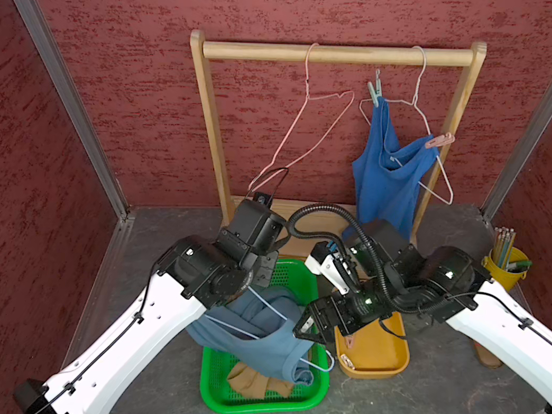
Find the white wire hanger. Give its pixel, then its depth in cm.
(450, 202), 74.4 cm
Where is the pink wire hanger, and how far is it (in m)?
(351, 92), 0.946 m
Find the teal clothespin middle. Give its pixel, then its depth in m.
(376, 95), 0.867 m
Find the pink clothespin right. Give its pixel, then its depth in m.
(445, 139), 0.729 m
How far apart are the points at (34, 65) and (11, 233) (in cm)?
38.2
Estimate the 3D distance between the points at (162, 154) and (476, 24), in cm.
85.0
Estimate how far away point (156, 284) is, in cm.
44.9
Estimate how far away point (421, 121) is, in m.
0.77
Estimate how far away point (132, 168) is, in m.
1.14
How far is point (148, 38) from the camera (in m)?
0.86
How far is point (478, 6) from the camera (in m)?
0.80
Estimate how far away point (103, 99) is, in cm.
97.7
